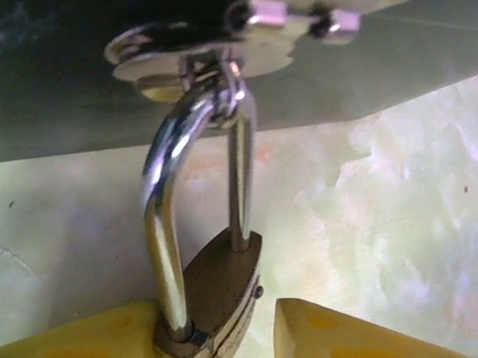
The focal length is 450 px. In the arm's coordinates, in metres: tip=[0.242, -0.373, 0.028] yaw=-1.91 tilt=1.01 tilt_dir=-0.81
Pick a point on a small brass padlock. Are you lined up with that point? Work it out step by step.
Small brass padlock: at (207, 300)
Spot straight below the gripper: (218, 293)
Gap right in the image ≈ -0.008 m
Gap up in the image ≈ -0.002 m
Image right, in the arm's axes = (cos(yaw), sin(yaw)) = (cos(-1.91), sin(-1.91)) = (-0.333, -0.943)
Image up, in the arm's axes = (-sin(yaw), cos(yaw)) = (0.943, -0.333)
Move = gap right × image right + gap up × image up = -0.008 × (-0.333, -0.943) + (-0.002) × (0.943, -0.333) = (0.001, 0.008) m
Target = tip + move = (0.242, -0.373) + (0.001, 0.008) = (0.243, -0.365) m
Length of the move = √(0.001² + 0.008²) = 0.008 m
Lined up (within 0.02 m)? 0.008 < 0.02, so yes
